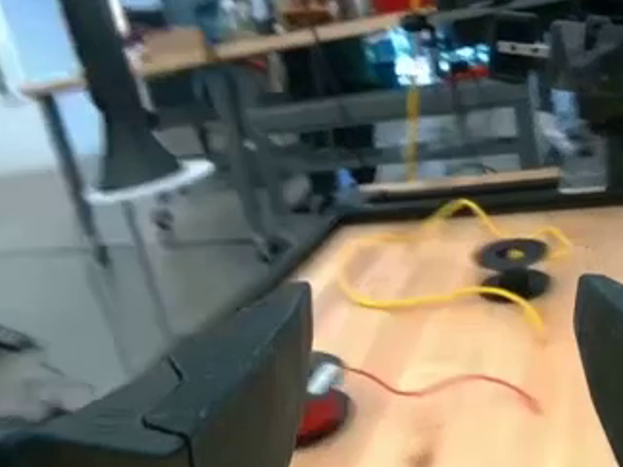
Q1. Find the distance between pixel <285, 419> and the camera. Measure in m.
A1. Roughly 0.089 m.

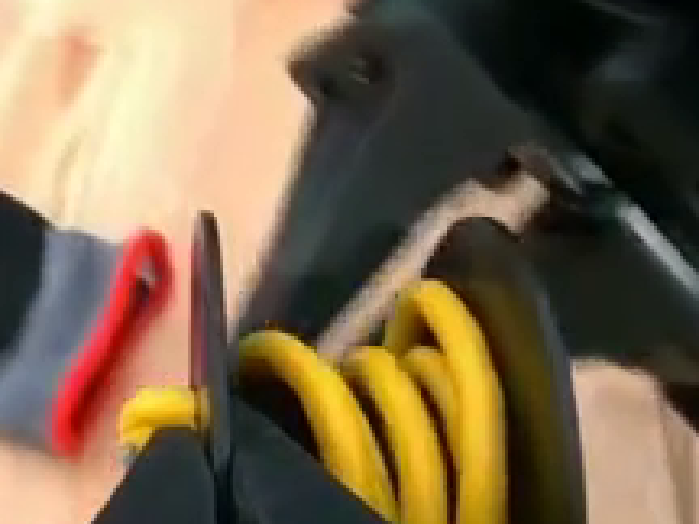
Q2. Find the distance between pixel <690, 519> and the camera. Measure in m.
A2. Roughly 0.292 m.

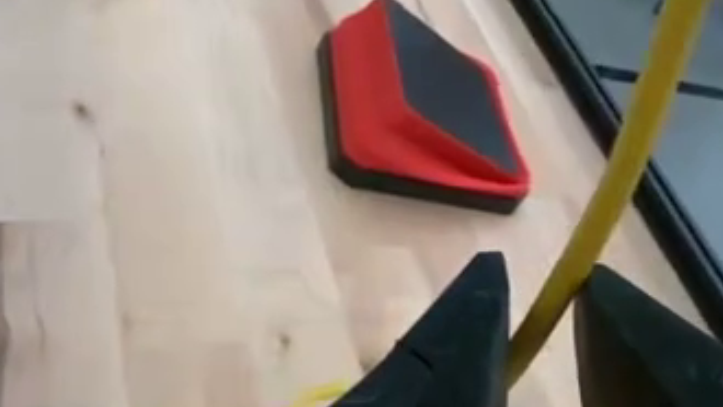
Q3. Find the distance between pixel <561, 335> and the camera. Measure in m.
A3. Roughly 0.349 m.

